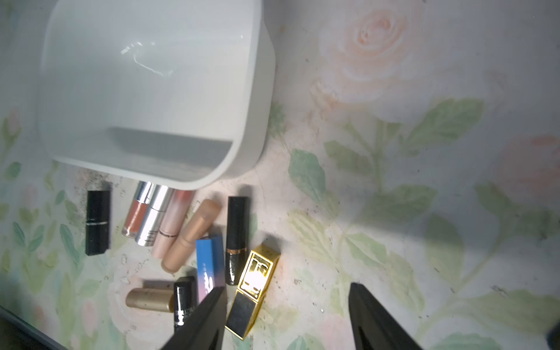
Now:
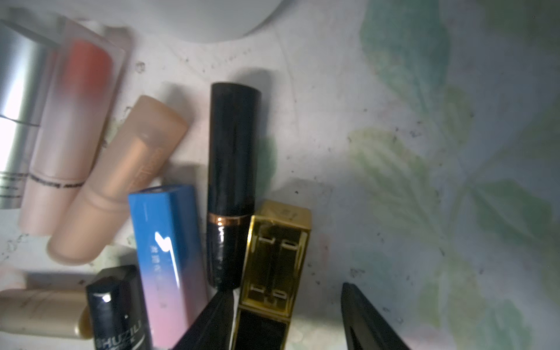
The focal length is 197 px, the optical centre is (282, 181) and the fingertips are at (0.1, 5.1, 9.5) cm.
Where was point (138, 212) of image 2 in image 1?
[199, 248]
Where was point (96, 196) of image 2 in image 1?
[183, 240]
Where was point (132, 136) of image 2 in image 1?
[199, 216]
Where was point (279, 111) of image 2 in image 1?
[258, 202]
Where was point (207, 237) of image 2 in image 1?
[226, 260]
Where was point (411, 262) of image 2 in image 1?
[323, 276]
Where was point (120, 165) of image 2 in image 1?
[193, 227]
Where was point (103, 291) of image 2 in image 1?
[181, 286]
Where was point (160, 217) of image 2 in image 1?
[207, 250]
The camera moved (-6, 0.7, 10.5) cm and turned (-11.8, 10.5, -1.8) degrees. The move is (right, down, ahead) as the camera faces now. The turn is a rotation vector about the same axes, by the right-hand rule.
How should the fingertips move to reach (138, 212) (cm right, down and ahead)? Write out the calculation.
Same point in image 1: (199, 248)
Lens distortion: small
With the camera's turn undone = (199, 248) rotated by (11.8, -10.5, 1.8) degrees = (156, 206)
Disparity in x = 156 − 138 = 18 px
Pixels from centre = 156 − 282 = -126 px
Depth = (focal length × move right − pixels from centre × move ahead) ÷ disparity = (197 × (-6) − (-126) × 10.5) ÷ 18 = (-1182 − (-1323)) ÷ 18 = 141 ÷ 18 = 7.8 cm
Right of the camera = (x − centre x) × depth ÷ focal length = (138 − 282) × 7.8 ÷ 197 = -5.7 cm
Down from the camera = (y − centre y) × depth ÷ focal length = (212 − 181) × 7.8 ÷ 197 = 1.2 cm
Offset = (right, down, depth) − fingertips = (-5.7, 1.2, 7.8) − (0.1, 5.1, 9.5) = (-5.8, -3.9, -1.7) cm
Between the fingers? no
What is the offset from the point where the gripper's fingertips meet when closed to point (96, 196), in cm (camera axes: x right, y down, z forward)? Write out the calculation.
Same point in image 1: (183, 240)
Lens distortion: small
With the camera's turn undone = (183, 240) rotated by (11.8, -10.5, 1.8) degrees = (137, 198)
Disparity in x = 137 − 96 = 41 px
Pixels from centre = 137 − 282 = -145 px
Depth = (focal length × move right − pixels from centre × move ahead) ÷ disparity = (197 × (-6) − (-145) × 10.5) ÷ 41 = (-1182 − (-1522.5)) ÷ 41 = 340.5 ÷ 41 = 8.3 cm
Right of the camera = (x − centre x) × depth ÷ focal length = (96 − 282) × 8.3 ÷ 197 = -7.8 cm
Down from the camera = (y − centre y) × depth ÷ focal length = (196 − 181) × 8.3 ÷ 197 = 0.6 cm
Offset = (right, down, depth) − fingertips = (-7.8, 0.6, 8.3) − (0.1, 5.1, 9.5) = (-7.9, -4.5, -1.2) cm
Between the fingers? no
